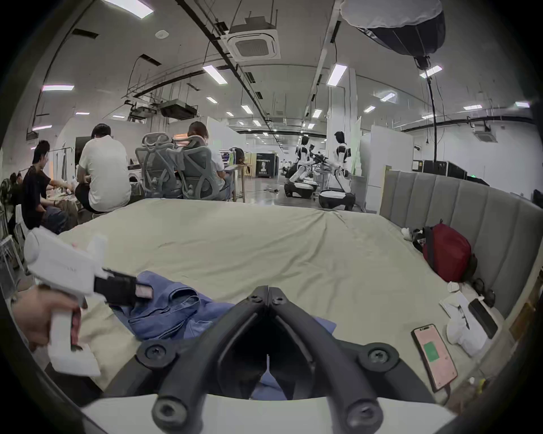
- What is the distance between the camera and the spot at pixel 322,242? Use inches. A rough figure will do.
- 24in.
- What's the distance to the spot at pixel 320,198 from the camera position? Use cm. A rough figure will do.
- Depth: 305cm.
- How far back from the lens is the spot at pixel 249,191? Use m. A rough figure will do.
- It's roughly 4.65m from the lens.
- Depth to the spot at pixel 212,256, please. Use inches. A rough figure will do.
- Maybe 18in.
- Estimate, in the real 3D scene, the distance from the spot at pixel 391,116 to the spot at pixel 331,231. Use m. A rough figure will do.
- Around 8.21m.
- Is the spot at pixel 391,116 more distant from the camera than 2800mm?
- Yep.
